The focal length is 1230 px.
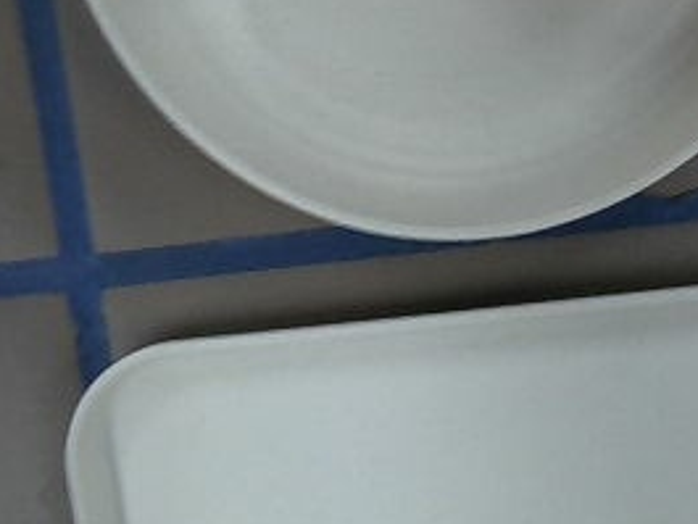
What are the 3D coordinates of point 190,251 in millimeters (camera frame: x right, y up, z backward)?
(-44, 3, -347)

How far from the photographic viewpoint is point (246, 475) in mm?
353

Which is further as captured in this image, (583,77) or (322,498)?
(322,498)

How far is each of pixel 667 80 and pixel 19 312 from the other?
0.619 feet

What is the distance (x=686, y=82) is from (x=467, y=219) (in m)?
0.066

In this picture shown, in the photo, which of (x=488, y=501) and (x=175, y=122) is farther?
(x=488, y=501)

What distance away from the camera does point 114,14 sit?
314mm

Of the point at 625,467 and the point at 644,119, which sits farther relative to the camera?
the point at 625,467

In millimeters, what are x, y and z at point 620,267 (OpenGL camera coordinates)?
(76, -2, -342)

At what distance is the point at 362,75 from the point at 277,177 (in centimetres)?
3.9

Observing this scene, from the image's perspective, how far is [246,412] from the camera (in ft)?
1.151

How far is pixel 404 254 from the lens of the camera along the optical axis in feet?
1.130

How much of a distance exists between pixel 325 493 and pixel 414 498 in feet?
0.086

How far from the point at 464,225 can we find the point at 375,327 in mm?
39

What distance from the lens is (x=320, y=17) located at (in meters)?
0.333

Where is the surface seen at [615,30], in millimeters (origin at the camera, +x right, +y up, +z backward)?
(70, 60, -329)

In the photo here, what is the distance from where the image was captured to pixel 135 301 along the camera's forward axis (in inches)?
13.76

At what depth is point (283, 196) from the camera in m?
0.315

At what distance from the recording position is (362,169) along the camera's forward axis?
33.1cm

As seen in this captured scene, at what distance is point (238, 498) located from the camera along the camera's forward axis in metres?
0.354

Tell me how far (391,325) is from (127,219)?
0.080m
